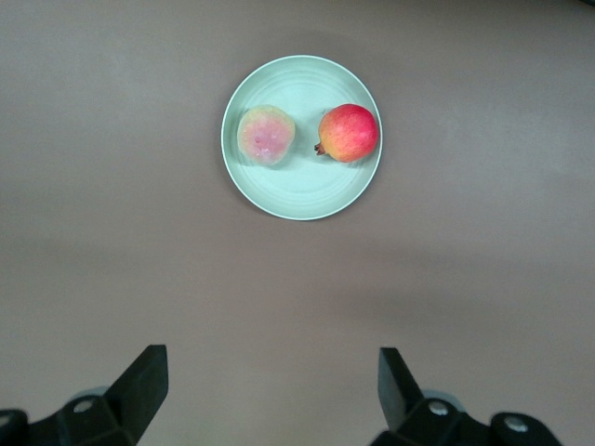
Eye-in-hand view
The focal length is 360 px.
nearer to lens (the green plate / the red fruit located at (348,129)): The red fruit.
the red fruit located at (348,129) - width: 78 millimeters.
